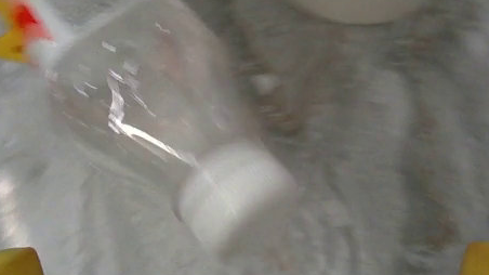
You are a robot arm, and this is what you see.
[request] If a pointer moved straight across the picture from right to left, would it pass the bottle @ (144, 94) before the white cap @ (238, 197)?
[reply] no
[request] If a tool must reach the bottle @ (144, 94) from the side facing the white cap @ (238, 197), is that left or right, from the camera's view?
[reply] right
